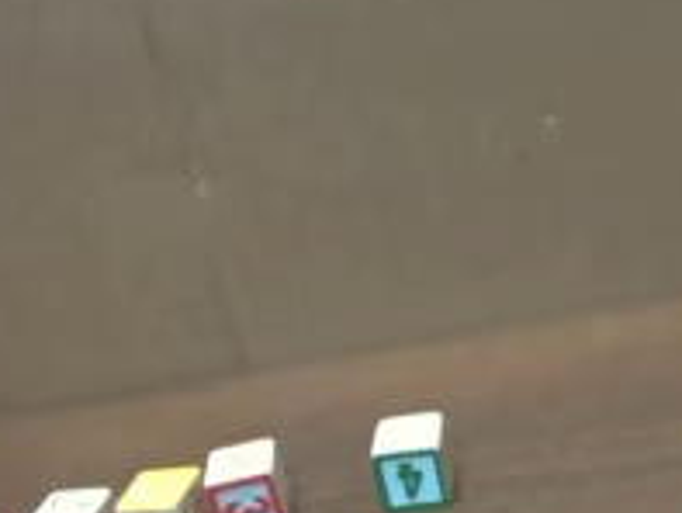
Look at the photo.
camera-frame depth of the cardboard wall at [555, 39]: 57.3 centimetres.
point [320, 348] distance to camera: 65.0 centimetres.
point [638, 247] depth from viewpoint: 60.7 centimetres.
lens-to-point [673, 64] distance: 57.0 centimetres.
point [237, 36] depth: 59.2 centimetres.
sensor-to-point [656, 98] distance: 57.7 centimetres.
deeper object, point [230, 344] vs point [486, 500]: Point [230, 344].
